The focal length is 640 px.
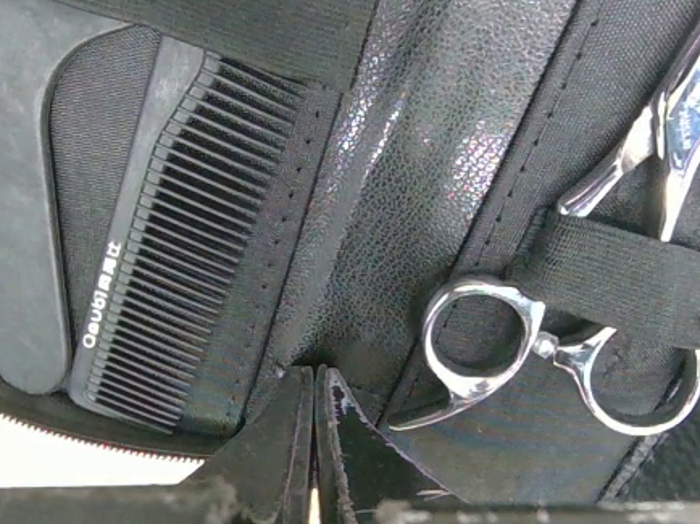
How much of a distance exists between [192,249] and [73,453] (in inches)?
3.40

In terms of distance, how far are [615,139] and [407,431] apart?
0.076 m

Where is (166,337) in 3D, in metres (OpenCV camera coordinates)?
(-0.043, 0.018, 0.146)

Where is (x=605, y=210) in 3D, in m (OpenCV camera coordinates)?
(0.047, -0.009, 0.120)

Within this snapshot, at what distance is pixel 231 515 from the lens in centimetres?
3.7

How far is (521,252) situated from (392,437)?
5.5 centimetres

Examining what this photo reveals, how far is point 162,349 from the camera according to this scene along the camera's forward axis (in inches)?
5.83

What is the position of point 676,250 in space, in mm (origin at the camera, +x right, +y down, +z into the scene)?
(58, -2, 116)

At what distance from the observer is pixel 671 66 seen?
0.354ft

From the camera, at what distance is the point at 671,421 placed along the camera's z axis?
12.7 cm

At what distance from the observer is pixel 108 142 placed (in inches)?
5.15

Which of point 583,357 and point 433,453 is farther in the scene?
point 433,453

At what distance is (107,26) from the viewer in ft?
0.384

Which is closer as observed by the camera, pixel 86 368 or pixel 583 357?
pixel 583 357

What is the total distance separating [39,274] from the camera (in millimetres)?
143

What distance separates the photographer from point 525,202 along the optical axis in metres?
0.123

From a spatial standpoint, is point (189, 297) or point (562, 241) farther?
point (189, 297)

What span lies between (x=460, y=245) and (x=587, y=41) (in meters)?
0.043

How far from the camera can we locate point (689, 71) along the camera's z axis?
0.350 ft

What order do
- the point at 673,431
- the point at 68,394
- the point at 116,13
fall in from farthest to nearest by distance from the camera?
the point at 68,394 → the point at 673,431 → the point at 116,13

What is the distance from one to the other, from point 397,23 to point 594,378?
80 mm

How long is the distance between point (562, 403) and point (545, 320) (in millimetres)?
22

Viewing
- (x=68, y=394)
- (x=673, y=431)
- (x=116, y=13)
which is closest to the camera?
(x=116, y=13)
